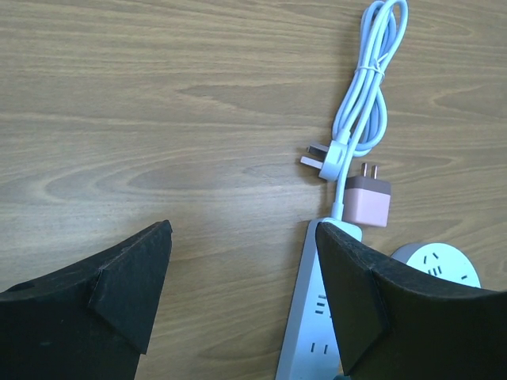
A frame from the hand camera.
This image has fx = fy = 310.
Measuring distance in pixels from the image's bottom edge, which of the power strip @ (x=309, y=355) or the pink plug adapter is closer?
the power strip
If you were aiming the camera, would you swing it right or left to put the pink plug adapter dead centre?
right
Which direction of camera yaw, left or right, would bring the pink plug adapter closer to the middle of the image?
right
